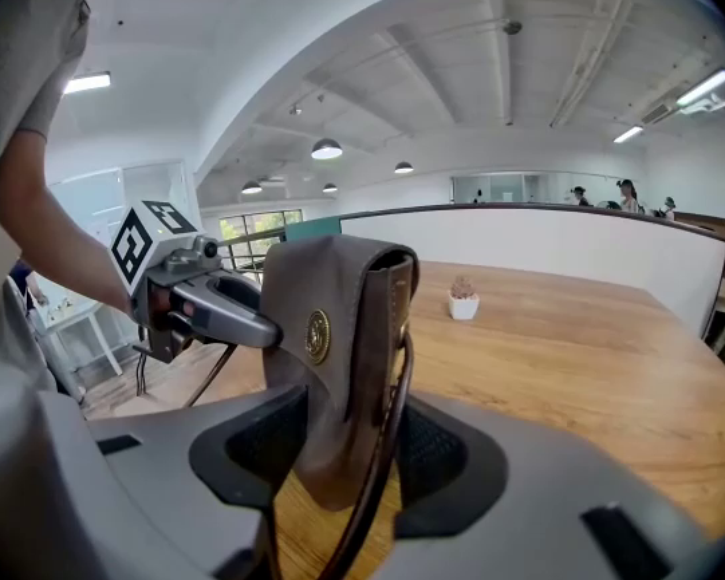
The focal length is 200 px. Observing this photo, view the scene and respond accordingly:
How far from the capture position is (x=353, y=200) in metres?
6.124

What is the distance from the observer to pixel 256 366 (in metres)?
0.300

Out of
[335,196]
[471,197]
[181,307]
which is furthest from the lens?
[335,196]

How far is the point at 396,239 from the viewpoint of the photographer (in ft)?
3.047

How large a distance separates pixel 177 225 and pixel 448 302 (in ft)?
1.692

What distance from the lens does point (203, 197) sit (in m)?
4.134

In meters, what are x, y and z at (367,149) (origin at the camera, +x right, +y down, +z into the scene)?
(0.184, -4.098, 5.180)

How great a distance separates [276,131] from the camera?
3.388 meters

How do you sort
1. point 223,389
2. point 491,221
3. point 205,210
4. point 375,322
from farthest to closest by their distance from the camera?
point 205,210
point 491,221
point 223,389
point 375,322

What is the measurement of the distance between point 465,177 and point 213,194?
702.2cm

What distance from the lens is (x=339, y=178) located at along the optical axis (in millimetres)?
5780

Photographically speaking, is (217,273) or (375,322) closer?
(375,322)

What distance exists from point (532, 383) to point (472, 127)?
6492 mm

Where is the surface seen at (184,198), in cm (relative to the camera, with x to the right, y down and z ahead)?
(-271.4, -139.9, 229.7)

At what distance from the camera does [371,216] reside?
95.9cm

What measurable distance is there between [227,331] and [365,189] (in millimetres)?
6525

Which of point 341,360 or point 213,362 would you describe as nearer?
point 341,360

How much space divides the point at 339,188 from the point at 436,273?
6.233m

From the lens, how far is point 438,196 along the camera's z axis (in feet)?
17.486

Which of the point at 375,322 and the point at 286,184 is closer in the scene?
the point at 375,322

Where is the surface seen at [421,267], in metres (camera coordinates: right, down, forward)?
(0.234, -0.090, 0.784)

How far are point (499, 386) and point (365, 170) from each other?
664.7cm

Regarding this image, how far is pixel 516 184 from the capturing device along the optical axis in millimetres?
4488
